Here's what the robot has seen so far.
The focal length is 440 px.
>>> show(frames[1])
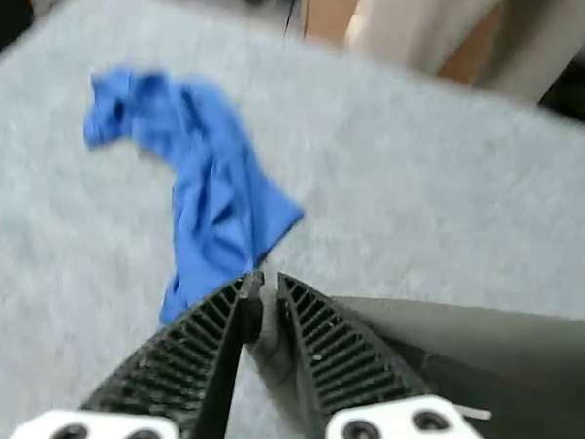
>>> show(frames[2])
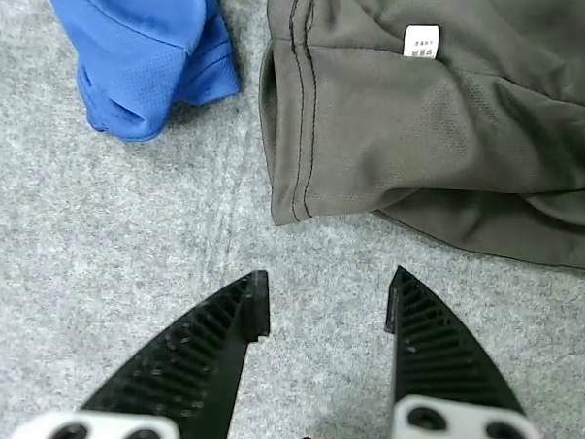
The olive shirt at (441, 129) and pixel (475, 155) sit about 1.9 centimetres from each other.
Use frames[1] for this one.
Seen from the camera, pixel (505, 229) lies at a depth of 42.2 centimetres.
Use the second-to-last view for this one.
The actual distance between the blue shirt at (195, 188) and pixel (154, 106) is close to 12.3 centimetres.
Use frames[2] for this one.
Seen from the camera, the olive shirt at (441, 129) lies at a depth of 20.0 centimetres.
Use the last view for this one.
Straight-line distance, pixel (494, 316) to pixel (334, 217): 9.3 centimetres.
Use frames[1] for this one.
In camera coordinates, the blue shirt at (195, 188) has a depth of 40.3 centimetres.
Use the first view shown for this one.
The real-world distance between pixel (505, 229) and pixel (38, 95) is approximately 53.5 centimetres.
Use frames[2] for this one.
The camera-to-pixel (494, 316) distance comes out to 22.3 centimetres.
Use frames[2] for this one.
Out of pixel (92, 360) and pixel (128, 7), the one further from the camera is pixel (92, 360).
